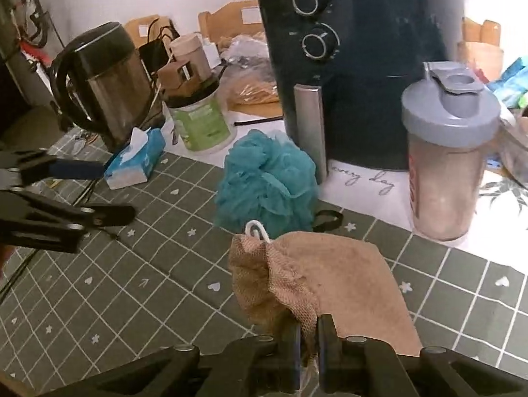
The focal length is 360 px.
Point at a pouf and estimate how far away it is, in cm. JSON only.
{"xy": [265, 181], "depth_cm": 37.9}
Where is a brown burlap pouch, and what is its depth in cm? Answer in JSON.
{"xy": [323, 283], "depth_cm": 16.3}
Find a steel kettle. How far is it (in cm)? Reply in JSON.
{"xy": [105, 84], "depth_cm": 55.7}
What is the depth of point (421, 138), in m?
0.28
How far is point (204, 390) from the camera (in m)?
0.07
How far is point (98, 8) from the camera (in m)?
1.17
